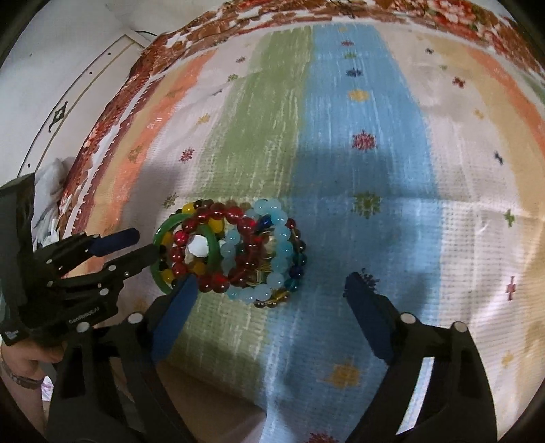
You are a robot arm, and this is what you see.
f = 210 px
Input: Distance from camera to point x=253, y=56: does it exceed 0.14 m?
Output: yes
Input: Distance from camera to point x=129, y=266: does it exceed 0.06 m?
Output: yes
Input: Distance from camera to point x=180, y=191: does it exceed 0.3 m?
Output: no
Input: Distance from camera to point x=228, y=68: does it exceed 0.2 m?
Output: yes
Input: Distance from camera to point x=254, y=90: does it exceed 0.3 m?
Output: no
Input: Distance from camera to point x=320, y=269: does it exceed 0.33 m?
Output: no
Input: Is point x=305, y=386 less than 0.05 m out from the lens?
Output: no
